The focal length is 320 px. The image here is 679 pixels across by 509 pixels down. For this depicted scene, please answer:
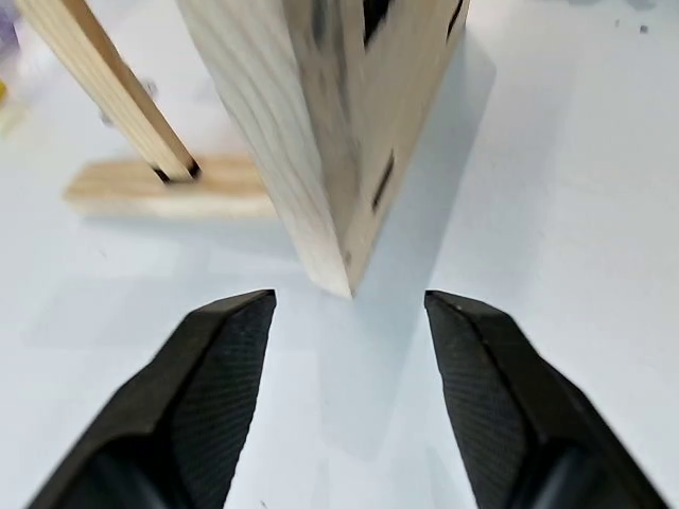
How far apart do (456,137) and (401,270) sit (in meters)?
0.11

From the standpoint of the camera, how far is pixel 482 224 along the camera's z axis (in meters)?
0.18

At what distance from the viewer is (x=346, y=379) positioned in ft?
0.51

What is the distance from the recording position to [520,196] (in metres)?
0.19

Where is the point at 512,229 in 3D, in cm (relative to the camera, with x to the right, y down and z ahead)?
(9.2, -2.6, 17.8)

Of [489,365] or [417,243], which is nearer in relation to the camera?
[489,365]

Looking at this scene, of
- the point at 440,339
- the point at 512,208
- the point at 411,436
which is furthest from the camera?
the point at 512,208

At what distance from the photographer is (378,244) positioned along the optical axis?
0.620 ft

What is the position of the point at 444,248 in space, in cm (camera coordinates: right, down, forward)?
(5.5, -1.6, 18.0)

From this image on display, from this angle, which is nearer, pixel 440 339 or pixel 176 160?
pixel 440 339

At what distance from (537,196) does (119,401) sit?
20.7 cm

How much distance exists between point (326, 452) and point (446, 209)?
145 millimetres

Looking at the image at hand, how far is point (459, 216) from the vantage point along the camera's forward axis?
0.19 metres

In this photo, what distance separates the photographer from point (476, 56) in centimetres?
25.3

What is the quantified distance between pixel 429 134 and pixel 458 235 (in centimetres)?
8.8

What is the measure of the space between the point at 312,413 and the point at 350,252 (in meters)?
0.08

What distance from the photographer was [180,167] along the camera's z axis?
206mm

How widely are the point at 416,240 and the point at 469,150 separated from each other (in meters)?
0.08

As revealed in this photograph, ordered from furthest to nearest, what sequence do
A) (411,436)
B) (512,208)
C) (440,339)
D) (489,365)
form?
(512,208), (411,436), (440,339), (489,365)

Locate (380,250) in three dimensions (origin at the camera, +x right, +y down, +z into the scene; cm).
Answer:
(2.0, -1.5, 18.7)

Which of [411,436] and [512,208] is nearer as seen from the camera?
[411,436]

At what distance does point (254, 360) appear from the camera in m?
0.09

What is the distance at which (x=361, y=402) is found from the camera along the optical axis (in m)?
0.15
